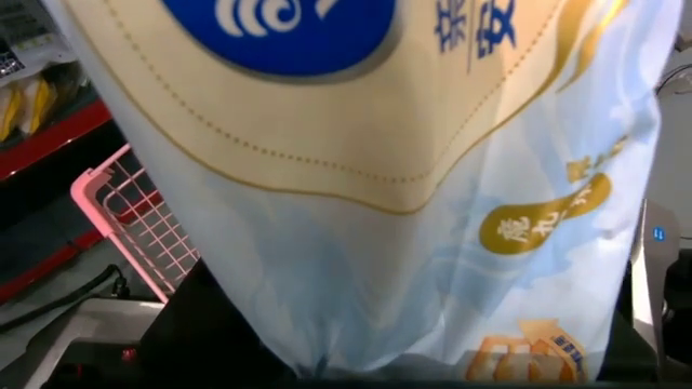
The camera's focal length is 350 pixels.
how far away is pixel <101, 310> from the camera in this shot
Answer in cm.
I'd say 83.0 cm.

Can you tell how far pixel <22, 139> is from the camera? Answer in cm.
The camera is 64.3 cm from pixel <22, 139>.

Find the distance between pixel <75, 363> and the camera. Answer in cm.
Around 81.2 cm.

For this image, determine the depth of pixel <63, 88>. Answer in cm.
About 62.3 cm.

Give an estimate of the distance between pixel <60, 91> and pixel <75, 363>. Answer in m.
That's roughly 0.613 m.

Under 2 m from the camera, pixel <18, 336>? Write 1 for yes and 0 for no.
1

